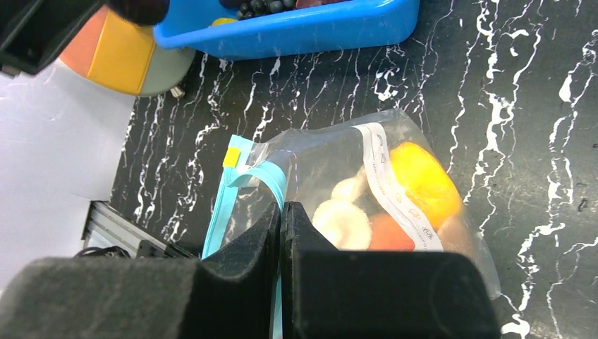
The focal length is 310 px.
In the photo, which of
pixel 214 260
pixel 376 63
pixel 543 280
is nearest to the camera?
pixel 214 260

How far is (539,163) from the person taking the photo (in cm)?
30.2

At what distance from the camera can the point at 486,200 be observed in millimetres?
321

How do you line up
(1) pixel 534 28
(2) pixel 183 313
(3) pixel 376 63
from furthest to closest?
(3) pixel 376 63 → (1) pixel 534 28 → (2) pixel 183 313

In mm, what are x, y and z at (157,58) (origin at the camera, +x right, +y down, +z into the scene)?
(-240, -192, 514)

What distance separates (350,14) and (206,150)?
35.4 cm

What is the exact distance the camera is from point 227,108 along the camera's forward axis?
535 millimetres

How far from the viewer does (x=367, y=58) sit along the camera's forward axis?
413mm

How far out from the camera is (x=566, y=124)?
0.295 metres

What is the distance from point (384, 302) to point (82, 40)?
1.785ft

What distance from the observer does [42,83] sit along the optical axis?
1.926 feet

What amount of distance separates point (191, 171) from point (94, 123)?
0.303m

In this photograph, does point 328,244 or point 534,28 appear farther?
point 534,28

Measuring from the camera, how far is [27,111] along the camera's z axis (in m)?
0.580

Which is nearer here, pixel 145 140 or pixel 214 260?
pixel 214 260

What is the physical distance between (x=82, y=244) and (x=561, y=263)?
890 millimetres

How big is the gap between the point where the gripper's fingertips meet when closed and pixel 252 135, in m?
0.363

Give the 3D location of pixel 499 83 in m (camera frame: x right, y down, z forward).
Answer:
(0.217, -0.096, 0.328)

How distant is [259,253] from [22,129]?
0.727 m

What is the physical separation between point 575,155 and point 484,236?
11.3 centimetres

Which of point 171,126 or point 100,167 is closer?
point 171,126

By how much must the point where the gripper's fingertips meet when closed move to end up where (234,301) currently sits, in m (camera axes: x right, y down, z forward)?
(-0.003, 0.004, -0.098)

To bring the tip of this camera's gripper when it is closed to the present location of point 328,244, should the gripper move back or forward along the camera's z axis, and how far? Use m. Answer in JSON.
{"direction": "back", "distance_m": 0.056}

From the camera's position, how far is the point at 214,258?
82mm

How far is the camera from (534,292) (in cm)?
29.1

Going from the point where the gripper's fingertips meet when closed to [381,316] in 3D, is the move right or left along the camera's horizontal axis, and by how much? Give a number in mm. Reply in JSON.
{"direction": "right", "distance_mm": 16}

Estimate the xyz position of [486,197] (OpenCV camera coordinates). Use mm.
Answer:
(198, 26, 322)
